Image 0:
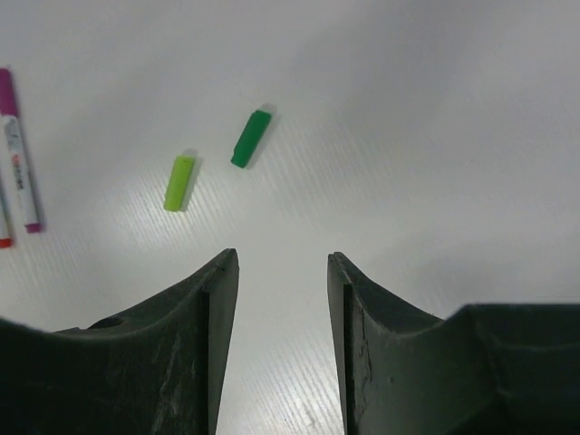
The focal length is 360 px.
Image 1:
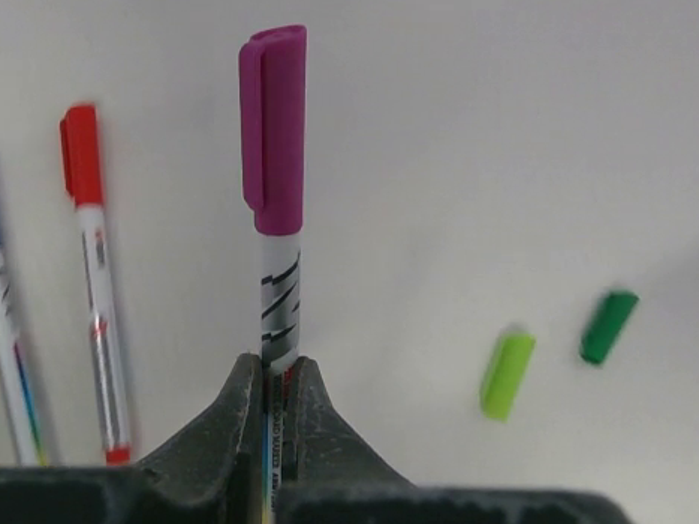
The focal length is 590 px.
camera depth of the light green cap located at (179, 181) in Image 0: 0.258 m.
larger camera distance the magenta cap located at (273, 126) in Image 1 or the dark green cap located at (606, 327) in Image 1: The dark green cap.
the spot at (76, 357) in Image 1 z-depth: 0.217 m.
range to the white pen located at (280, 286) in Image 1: 0.130 m.
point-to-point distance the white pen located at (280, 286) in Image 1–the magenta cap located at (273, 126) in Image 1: 0.035 m.
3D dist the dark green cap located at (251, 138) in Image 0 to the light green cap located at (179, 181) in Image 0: 0.062 m.
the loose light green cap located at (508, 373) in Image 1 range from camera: 0.269 m.
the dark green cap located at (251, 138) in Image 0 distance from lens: 0.245 m.
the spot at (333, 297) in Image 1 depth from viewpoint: 0.256 m.
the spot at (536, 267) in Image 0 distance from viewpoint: 0.212 m.
